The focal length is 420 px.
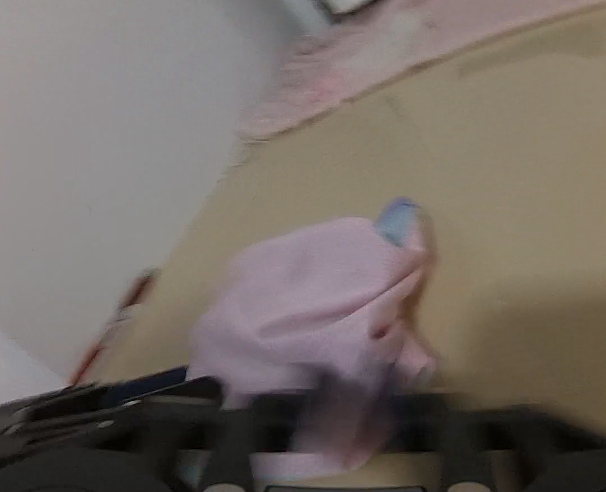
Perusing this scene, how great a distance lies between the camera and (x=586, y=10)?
32.3 centimetres

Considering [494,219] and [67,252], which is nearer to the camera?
[494,219]

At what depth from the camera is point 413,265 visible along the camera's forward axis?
18.8 centimetres

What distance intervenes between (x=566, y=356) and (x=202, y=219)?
1.624ft

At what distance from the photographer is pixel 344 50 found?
26.29 inches

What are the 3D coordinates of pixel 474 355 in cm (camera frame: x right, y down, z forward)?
(6.8, 4.4, 15.4)

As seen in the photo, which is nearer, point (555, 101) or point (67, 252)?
point (555, 101)

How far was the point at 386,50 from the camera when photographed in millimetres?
532

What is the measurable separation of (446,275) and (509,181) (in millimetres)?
73

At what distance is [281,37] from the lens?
84.3 centimetres

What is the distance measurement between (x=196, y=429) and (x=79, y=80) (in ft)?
1.940

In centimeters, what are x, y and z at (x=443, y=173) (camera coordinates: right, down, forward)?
(9.2, -4.9, 26.4)

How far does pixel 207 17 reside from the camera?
69.8cm

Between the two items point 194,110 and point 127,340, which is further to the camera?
point 194,110

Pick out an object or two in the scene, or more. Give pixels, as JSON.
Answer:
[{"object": "garment", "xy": [311, 308]}]

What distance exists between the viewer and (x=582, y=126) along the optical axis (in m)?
0.206

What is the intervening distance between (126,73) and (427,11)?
448mm

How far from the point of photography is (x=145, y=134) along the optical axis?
57.9 cm
